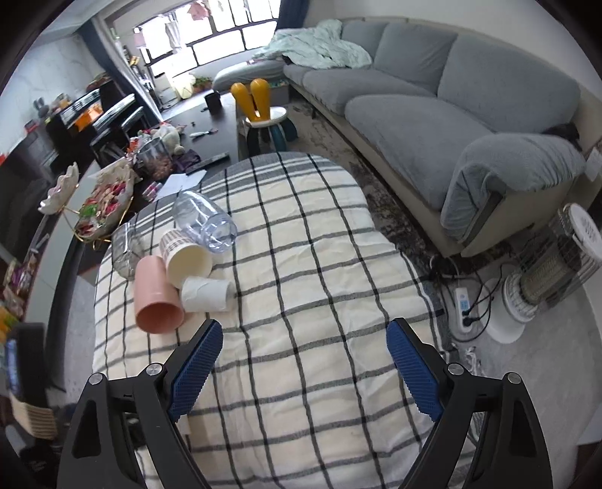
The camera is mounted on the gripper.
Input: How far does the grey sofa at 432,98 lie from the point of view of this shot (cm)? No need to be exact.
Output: 84
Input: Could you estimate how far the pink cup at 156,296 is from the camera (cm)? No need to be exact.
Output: 25
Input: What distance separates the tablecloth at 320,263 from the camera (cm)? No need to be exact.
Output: 32
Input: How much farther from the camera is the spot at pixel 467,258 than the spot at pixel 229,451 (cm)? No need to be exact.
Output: 58
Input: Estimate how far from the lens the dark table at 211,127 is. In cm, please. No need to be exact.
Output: 87
